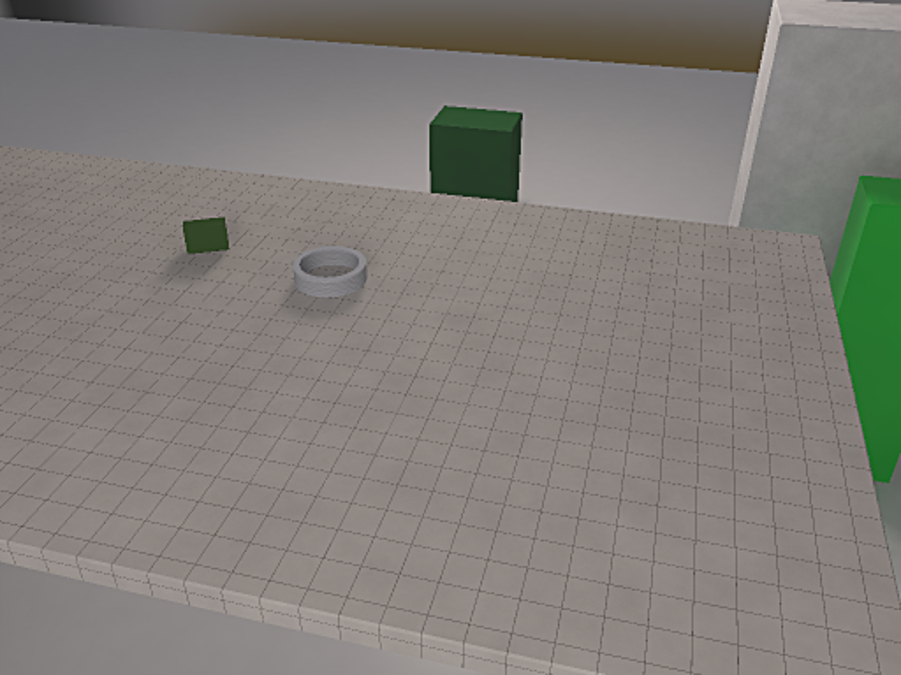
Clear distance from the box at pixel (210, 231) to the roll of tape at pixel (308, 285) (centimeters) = 12.2
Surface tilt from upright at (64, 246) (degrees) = 90
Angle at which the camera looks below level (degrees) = 33
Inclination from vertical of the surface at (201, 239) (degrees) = 0
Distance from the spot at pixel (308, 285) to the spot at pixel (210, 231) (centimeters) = 18.8
